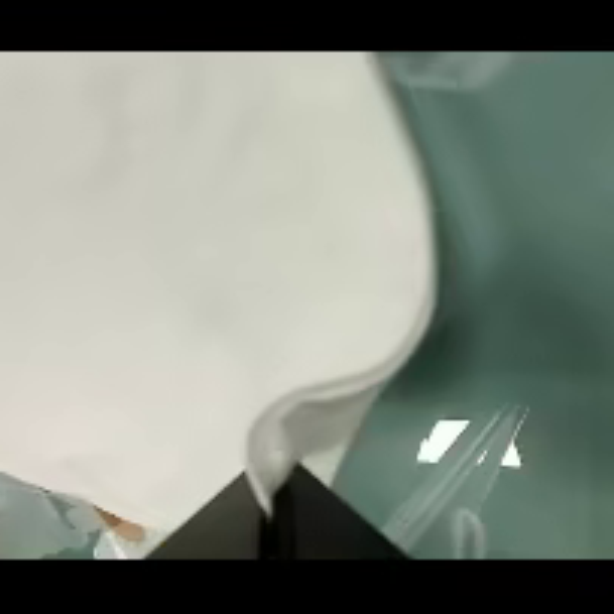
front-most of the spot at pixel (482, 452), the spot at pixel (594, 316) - the spot at pixel (594, 316)
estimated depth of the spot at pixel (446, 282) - 14.6 cm
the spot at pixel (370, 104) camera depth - 13.5 cm
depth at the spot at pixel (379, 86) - 13.2 cm
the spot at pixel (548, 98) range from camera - 11.4 cm
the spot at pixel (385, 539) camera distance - 13.9 cm
